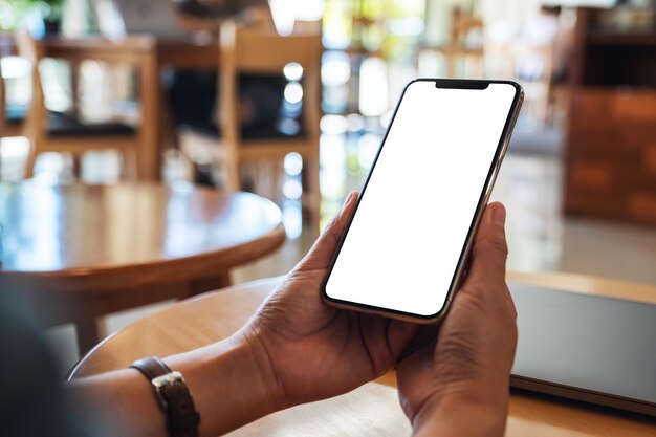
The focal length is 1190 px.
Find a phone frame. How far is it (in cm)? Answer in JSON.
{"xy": [476, 214], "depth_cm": 69.1}
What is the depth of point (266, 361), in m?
0.69
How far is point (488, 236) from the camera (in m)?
0.66
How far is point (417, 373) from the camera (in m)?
0.66
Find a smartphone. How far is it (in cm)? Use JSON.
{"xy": [424, 198], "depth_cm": 72.4}
